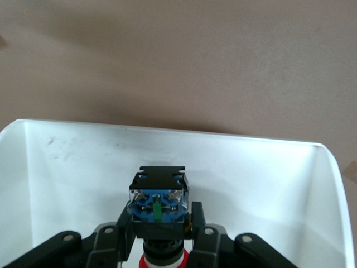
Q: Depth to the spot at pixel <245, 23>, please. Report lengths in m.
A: Roughly 0.282 meters from the viewpoint.
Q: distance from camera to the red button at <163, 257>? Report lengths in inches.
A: Estimated at 5.6 inches.
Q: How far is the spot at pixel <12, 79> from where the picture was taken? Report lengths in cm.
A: 34.2 centimeters or so.
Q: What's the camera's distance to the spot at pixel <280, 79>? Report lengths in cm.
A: About 28.9 centimeters.
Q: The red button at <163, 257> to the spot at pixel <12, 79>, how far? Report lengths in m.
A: Approximately 0.367 meters.
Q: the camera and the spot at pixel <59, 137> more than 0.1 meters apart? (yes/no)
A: yes
